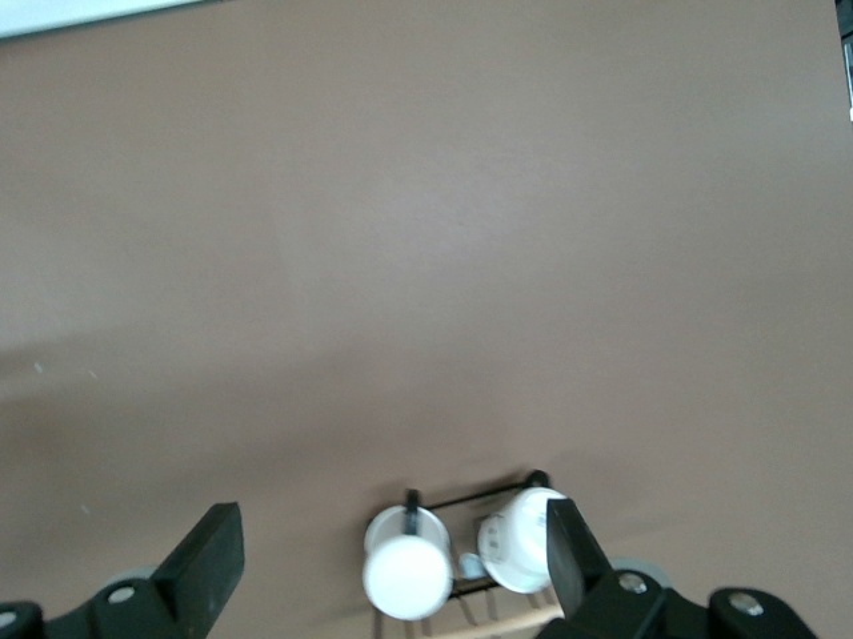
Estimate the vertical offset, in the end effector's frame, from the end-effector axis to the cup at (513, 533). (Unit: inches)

8 down

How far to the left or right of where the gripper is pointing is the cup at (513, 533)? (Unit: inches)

4 right

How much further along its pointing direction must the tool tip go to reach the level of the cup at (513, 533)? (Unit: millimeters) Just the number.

350

